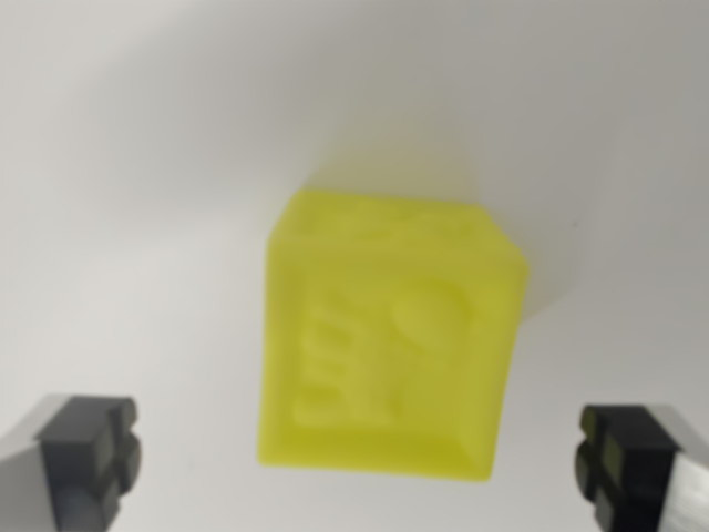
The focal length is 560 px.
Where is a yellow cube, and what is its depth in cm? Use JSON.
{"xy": [394, 294], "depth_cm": 11.5}
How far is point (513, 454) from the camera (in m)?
0.186
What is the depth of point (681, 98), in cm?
15.5
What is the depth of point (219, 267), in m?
0.167
